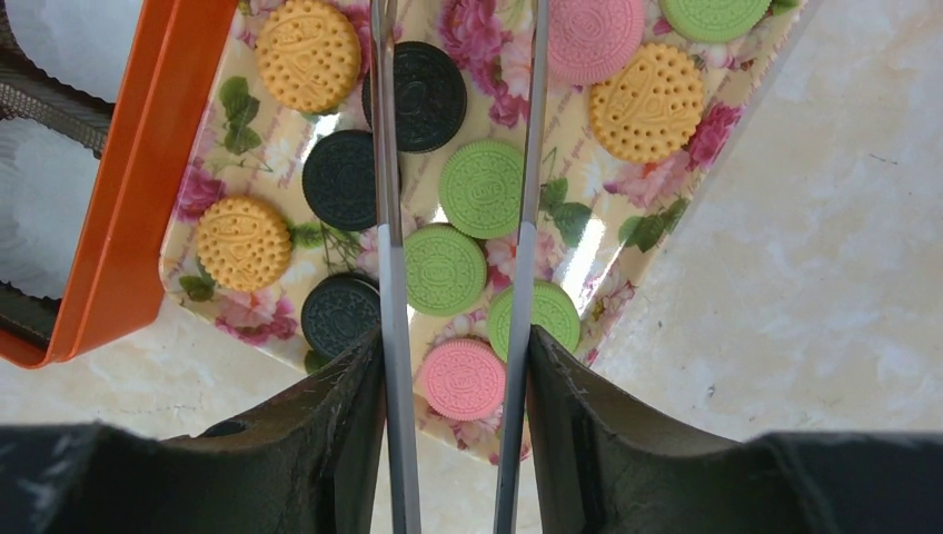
Prompt: closest to cam between the pink cookie seen at (x=463, y=367) and the orange cookie seen at (x=646, y=102)?
Response: orange cookie

Prompt: Depth to the floral tray, please. (in mm) Digits only.
Response: 222

Prompt: Say the depth of the black cookie seen at (x=427, y=75). (in mm) Digits only.
Response: 205

